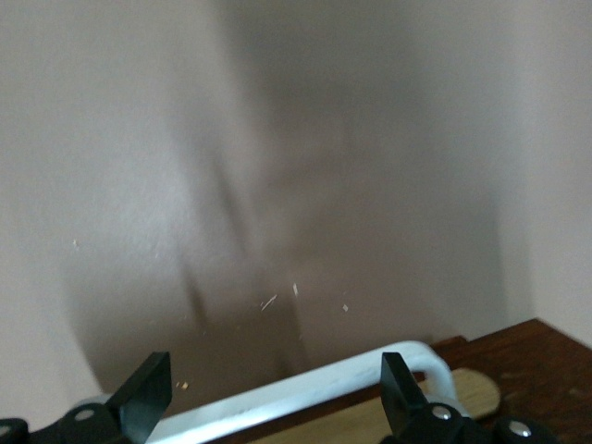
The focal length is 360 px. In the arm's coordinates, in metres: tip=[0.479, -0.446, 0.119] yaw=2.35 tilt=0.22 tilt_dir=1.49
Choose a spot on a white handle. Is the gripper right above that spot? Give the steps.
White handle: at (305, 393)
Spot straight below the gripper: (262, 264)
Gap right in the picture ~ 0.011 m
Gap up in the picture ~ -0.011 m
Picture right, in the arm's axes = (cos(yaw), sin(yaw)) = (cos(2.35), sin(2.35)) = (-0.703, 0.711)
Picture up, in the arm's axes = (-sin(yaw), cos(yaw)) = (-0.711, -0.703)
Move = gap right * picture right + gap up * picture up = 0.011 * (-0.703, 0.711) + (-0.011) * (-0.711, -0.703) = (0.000, 0.016) m
Target = tip + move = (0.479, -0.446) + (0.000, 0.016) = (0.479, -0.430) m
Length of the move = sqrt(0.000**2 + 0.016**2) = 0.016 m
Lined up (within 0.02 m)? 0.016 < 0.02, so yes
